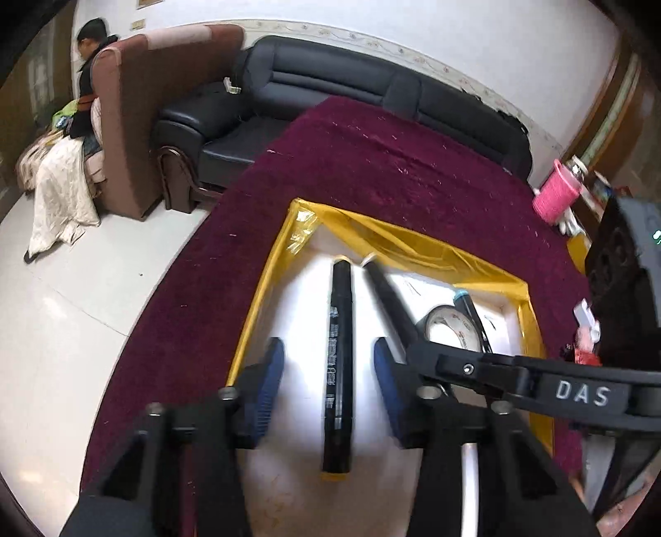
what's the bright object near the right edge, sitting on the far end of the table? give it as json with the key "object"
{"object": "pink container"}
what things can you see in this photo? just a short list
markers, tape roll, tray, gripper, sofa, armchair, person, pink container
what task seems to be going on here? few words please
picking up or placing a marker
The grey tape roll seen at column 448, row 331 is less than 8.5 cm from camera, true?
nope
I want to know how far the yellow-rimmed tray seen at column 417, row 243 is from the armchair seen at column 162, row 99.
~122.0 cm
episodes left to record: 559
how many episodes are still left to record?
there are 559 episodes left to record.
